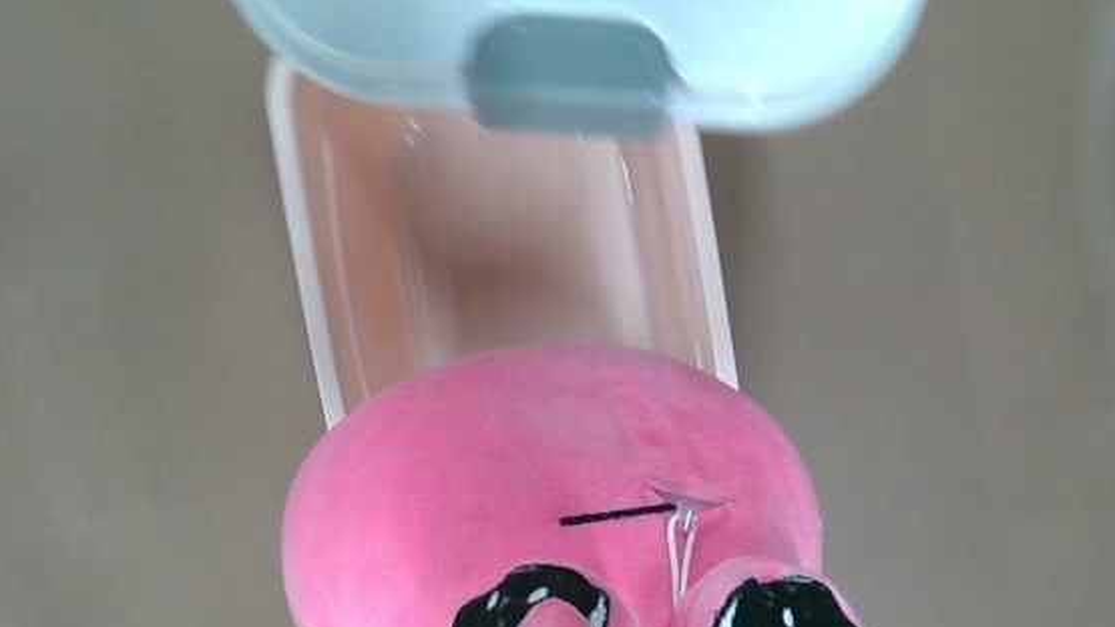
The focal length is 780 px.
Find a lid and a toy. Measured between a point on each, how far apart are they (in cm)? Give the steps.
Lid: at (541, 31), depth ~ 27.1 cm
Toy: at (555, 503), depth ~ 20.5 cm
Offset in the image plane ~ 15.8 cm
Depth offset = 27.1 - 20.5 = 6.6 cm
Total distance = sqrt(offset in the image plane**2 + depth offset**2) = sqrt(15.8**2 + 6.6**2) = 17.1 cm
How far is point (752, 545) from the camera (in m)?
0.20
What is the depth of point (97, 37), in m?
0.56
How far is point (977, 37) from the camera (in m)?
0.58
